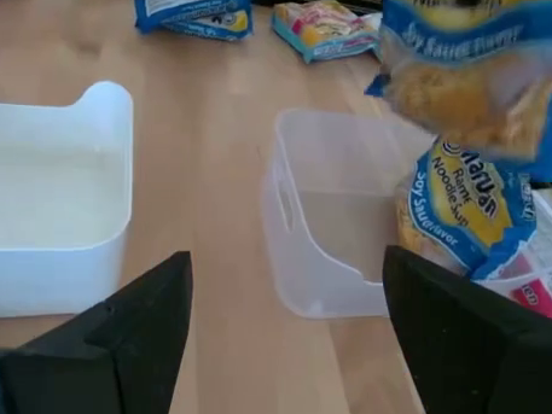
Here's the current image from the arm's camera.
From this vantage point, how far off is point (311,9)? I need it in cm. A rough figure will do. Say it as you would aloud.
fifty-five centimetres
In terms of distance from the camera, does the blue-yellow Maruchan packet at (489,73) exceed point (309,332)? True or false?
false
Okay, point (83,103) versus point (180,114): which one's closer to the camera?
point (83,103)
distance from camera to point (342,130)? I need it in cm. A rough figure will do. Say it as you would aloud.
forty-four centimetres
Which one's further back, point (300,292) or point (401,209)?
point (401,209)
